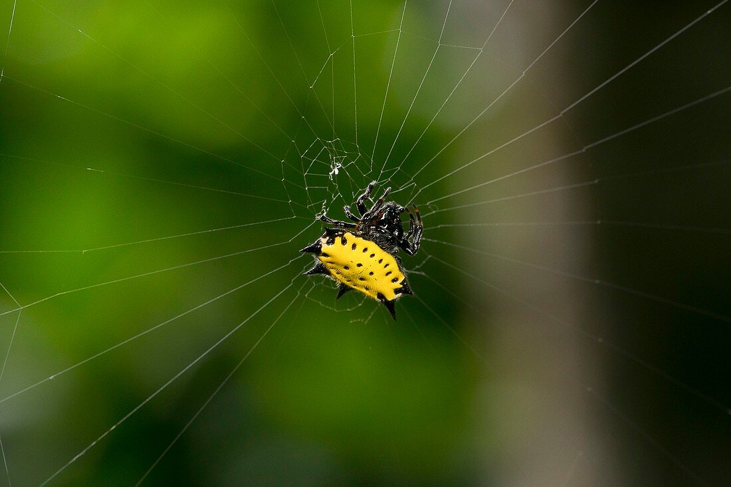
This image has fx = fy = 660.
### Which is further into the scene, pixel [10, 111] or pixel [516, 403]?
pixel [516, 403]

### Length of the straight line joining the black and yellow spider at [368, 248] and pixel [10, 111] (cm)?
3.5

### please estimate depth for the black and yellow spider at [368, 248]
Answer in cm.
6.4

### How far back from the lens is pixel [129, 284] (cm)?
6.5

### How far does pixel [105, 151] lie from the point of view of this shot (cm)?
6.1

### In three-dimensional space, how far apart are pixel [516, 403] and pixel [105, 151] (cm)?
5.7

